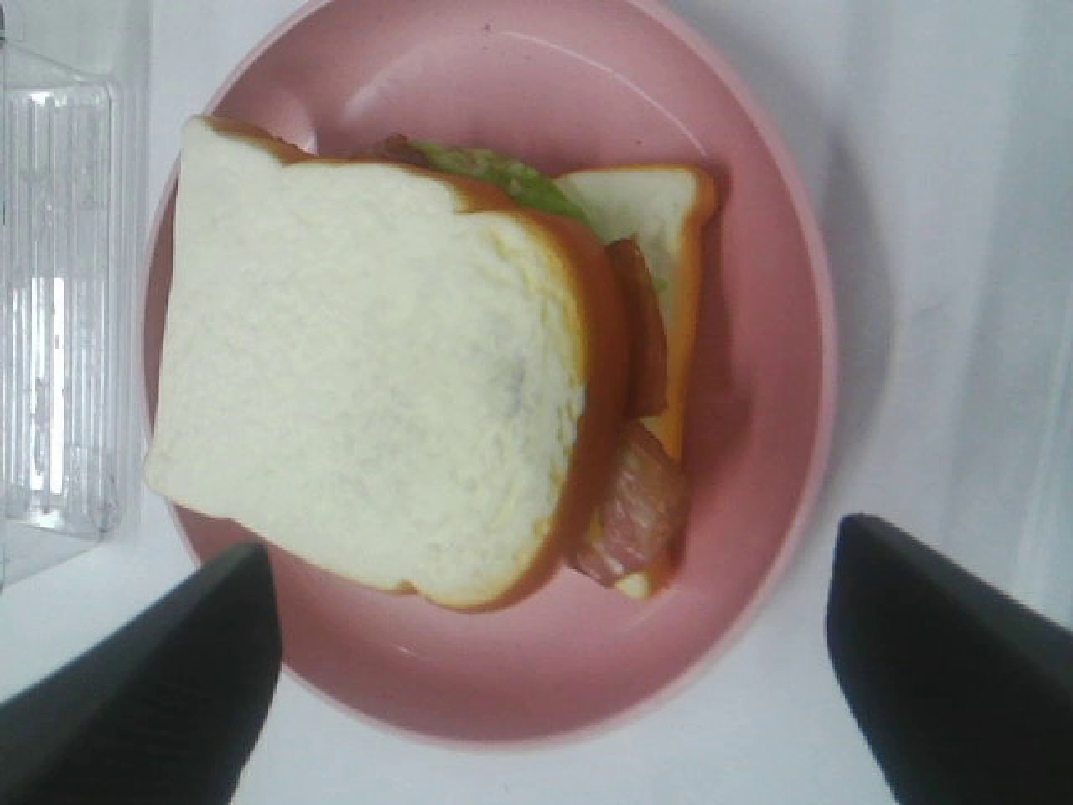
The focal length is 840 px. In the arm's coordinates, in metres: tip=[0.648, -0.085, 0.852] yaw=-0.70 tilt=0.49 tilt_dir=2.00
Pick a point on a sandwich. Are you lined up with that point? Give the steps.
Sandwich: at (378, 359)
Going straight down, the gripper lands at: (686, 453)
Offset right in the image ≈ -0.068 m
Offset up in the image ≈ 0.021 m
Image right, in the arm's axes = (cos(yaw), sin(yaw)) = (cos(-0.70), sin(-0.70)) = (0.765, -0.644)
Image up, in the arm's axes = (-sin(yaw), cos(yaw)) = (0.644, 0.765)
Move = offset right · image right + offset up · image up = -0.068 · (0.765, -0.644) + 0.021 · (0.644, 0.765) = (-0.038, 0.060) m
Goal = tip + move = (0.648, -0.085) + (-0.038, 0.060) = (0.610, -0.025) m
Distance to move = √((-0.038)² + 0.060²) = 0.071 m
Lined up (within 0.02 m)? 0.071 ≥ 0.02, so no
